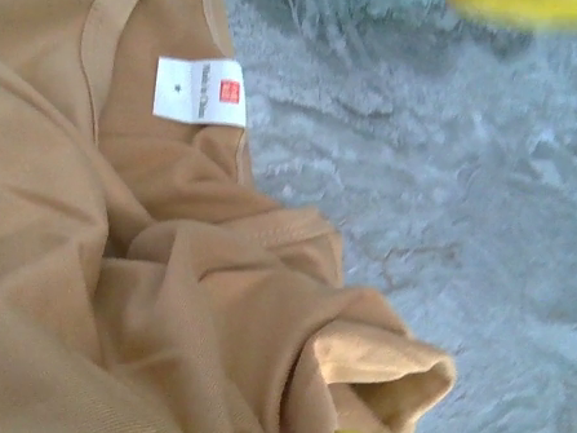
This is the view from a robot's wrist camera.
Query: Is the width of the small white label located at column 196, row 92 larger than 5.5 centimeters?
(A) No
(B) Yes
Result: A
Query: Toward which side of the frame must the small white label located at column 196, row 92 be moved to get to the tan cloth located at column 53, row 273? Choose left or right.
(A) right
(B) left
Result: B
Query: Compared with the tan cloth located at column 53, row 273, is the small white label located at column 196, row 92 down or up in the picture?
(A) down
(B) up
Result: B
